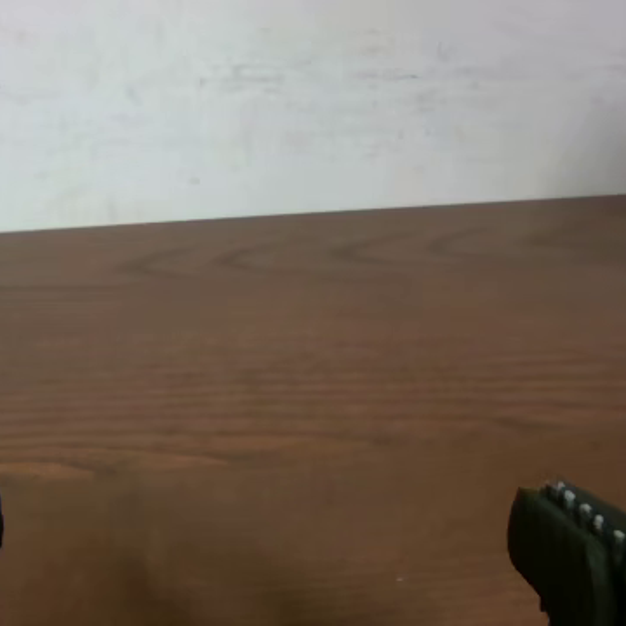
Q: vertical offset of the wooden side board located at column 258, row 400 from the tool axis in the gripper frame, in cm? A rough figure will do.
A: down 14 cm
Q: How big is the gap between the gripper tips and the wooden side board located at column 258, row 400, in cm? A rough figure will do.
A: 27 cm
